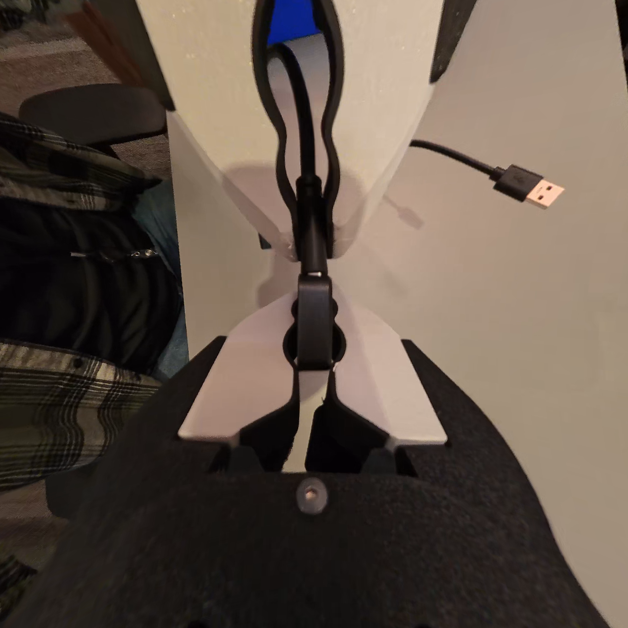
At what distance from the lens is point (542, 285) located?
12.69 inches

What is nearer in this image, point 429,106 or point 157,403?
point 157,403

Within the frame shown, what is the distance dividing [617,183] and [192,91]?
1.594 feet

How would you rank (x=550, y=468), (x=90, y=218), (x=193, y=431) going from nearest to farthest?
1. (x=193, y=431)
2. (x=550, y=468)
3. (x=90, y=218)

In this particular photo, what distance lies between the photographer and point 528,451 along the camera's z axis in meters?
0.32

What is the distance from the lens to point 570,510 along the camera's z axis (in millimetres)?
313

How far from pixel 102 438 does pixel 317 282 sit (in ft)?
1.37

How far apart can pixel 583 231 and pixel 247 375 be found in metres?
0.44

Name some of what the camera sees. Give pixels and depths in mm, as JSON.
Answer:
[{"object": "plug", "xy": [311, 234], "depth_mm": 88}, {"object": "slim black hub", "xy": [312, 333], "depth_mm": 80}, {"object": "black chair armrest", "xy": [92, 112], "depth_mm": 406}]

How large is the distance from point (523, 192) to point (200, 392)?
0.20m

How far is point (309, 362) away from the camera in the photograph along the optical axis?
0.08 m

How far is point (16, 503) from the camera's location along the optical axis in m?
1.13

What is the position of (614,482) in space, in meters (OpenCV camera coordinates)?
(0.355, 0.199, 0.312)

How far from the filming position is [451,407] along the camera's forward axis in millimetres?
71

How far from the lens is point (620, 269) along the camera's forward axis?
317 mm

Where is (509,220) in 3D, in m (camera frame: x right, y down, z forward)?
(0.242, -0.116, 0.326)

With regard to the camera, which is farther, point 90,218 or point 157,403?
point 90,218

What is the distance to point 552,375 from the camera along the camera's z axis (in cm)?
31.9
